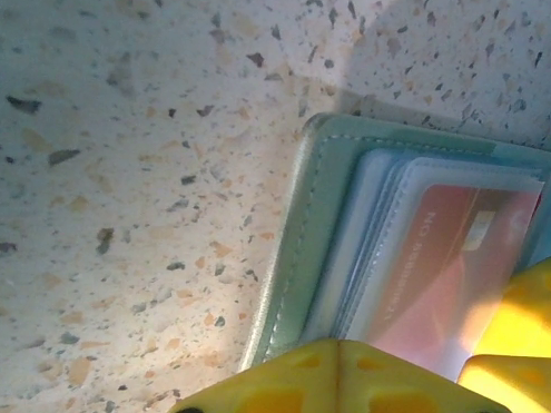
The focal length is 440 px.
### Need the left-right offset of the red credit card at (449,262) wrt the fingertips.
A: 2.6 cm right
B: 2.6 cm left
A: 2.6 cm right

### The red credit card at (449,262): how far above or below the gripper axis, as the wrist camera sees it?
1.4 cm up

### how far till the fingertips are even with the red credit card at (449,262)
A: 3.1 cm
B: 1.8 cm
B: 1.8 cm

